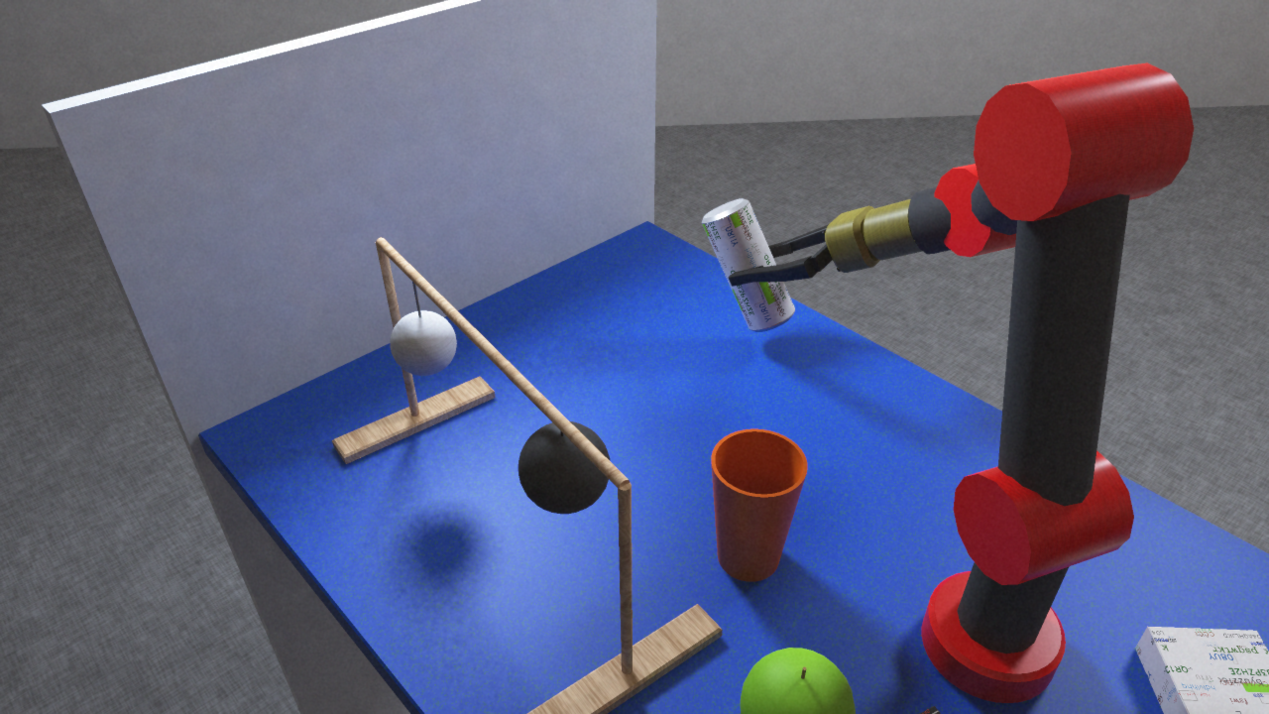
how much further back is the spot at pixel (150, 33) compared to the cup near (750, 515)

About 86 inches.

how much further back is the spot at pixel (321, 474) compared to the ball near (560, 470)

About 10 inches.

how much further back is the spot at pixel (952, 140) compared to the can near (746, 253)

About 85 inches.

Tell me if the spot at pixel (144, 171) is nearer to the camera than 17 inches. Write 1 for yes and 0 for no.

0

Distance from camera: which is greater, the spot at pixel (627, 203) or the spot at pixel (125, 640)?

The spot at pixel (125, 640).

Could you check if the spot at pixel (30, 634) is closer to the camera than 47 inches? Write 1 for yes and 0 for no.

0

